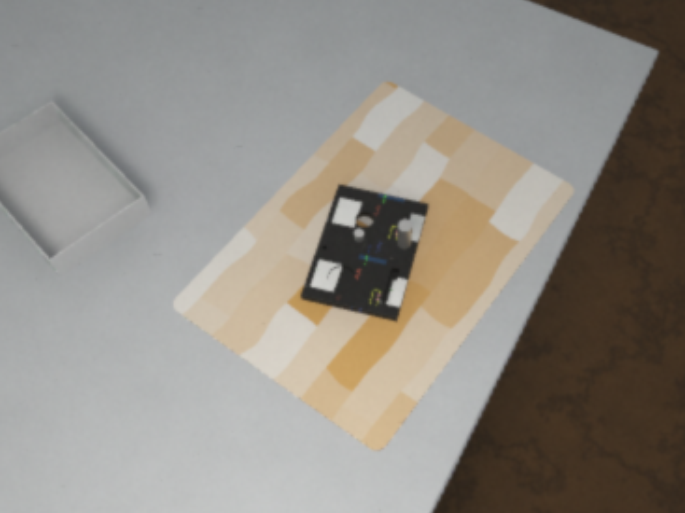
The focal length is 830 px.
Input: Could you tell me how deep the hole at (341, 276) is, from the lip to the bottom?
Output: Roughly 3 mm.
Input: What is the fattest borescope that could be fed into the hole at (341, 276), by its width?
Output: Roughly 26 mm.
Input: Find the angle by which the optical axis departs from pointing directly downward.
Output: Roughly 30°.
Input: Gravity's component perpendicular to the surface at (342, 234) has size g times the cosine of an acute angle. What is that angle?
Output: Roughly 0°.
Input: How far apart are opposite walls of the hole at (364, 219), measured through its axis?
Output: Roughly 18 mm.
